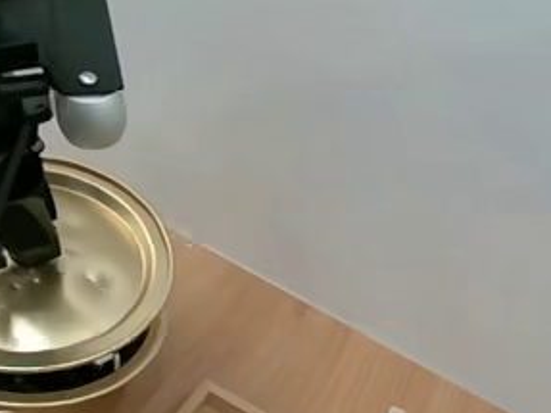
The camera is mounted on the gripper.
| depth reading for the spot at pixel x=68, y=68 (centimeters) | 34 |
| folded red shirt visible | No. |
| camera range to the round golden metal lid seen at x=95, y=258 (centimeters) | 48 |
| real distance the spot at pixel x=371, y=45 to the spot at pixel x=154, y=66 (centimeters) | 18 |
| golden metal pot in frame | Yes. |
